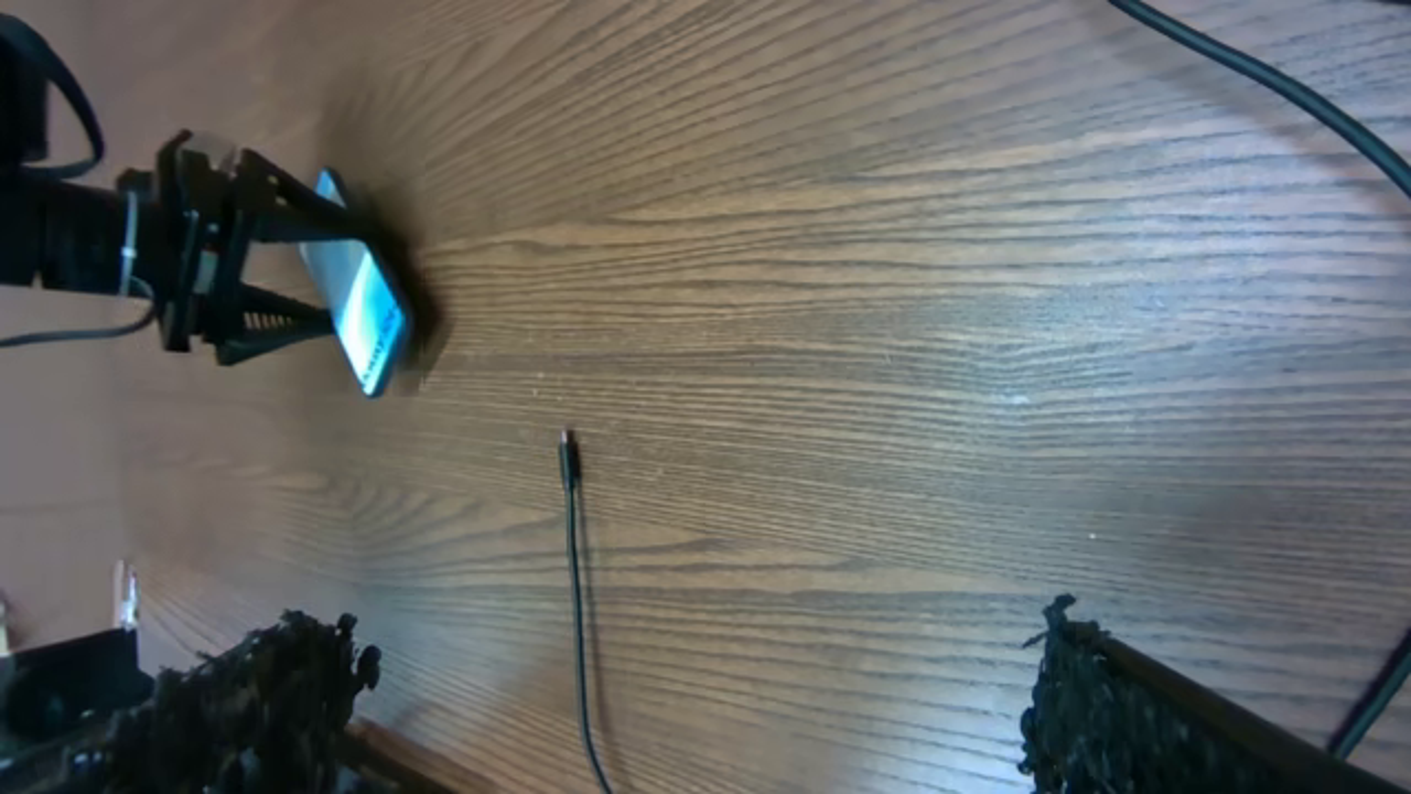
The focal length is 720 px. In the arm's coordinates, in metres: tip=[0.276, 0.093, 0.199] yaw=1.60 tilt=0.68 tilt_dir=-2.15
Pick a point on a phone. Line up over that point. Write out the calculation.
Phone: pixel (345, 265)
Where the gripper would land: (1012, 460)
Error right in the image ≈ -0.400 m
Error up in the image ≈ 0.096 m
Image right, in the arm's axes = (cos(yaw), sin(yaw)) = (cos(1.60), sin(1.60)) = (-0.029, 1.000)
Image up, in the arm's axes = (-sin(yaw), cos(yaw)) = (-1.000, -0.029)
Move = error right × image right + error up × image up = -0.400 × (-0.029, 1.000) + 0.096 × (-1.000, -0.029) = (-0.084, -0.403) m
Target = tip + move = (0.276, 0.093) + (-0.084, -0.403) = (0.192, -0.310) m
Distance to move = √((-0.084)² + (-0.403)²) = 0.412 m
Lined up before the move (within 0.02 m)? 0.412 ≥ 0.02, so no
